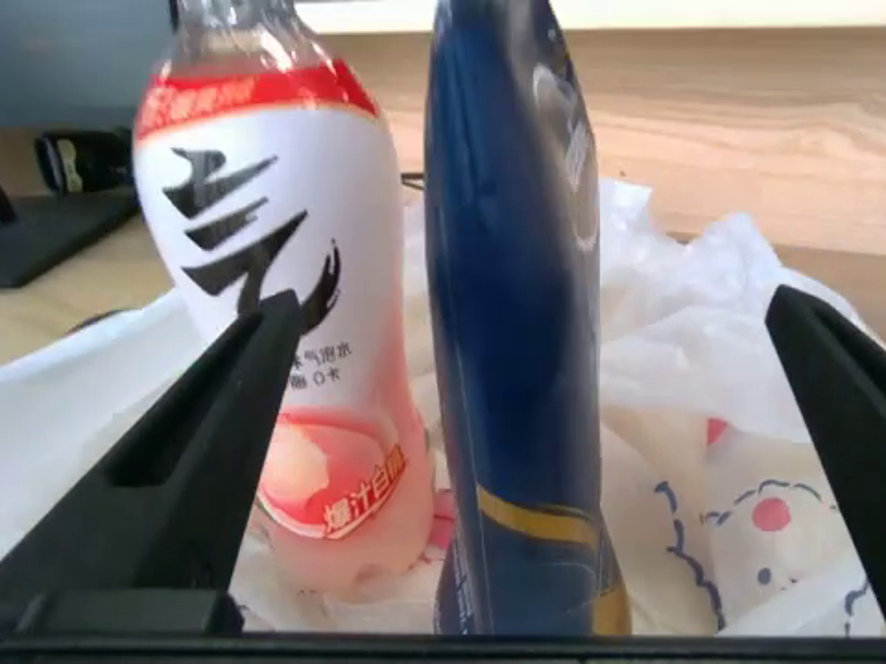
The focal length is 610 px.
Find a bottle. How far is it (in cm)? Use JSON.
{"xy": [264, 146], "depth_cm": 10.8}
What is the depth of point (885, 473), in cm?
8.6
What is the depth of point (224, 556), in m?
0.084
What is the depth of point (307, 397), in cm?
13.4
